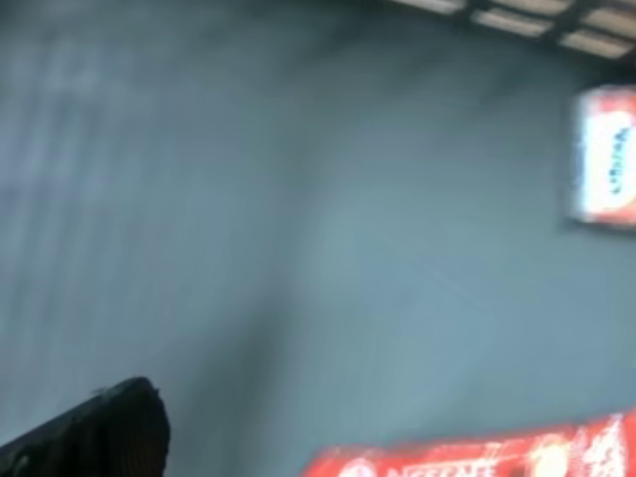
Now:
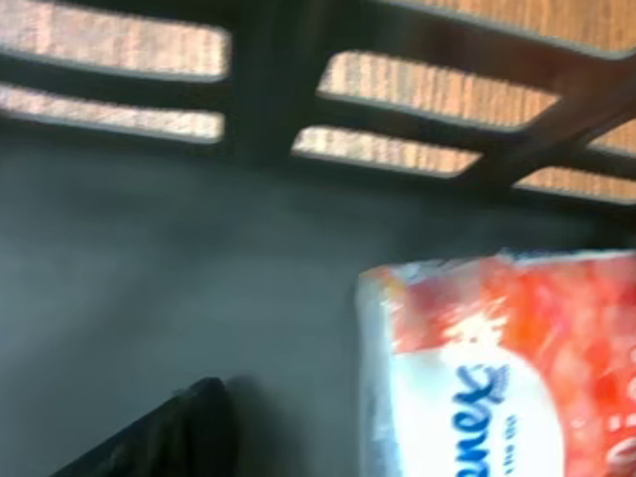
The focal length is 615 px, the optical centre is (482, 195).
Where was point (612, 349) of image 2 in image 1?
out of view
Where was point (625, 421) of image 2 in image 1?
out of view
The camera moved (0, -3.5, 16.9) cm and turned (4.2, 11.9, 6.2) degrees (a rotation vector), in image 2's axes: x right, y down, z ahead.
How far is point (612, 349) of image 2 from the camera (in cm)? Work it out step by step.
Match in image 1: out of view, so can't triangulate
Estimated depth ~ 9.7 cm
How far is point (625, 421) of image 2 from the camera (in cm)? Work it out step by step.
Match in image 1: out of view, so can't triangulate
Estimated depth ~ 9.6 cm
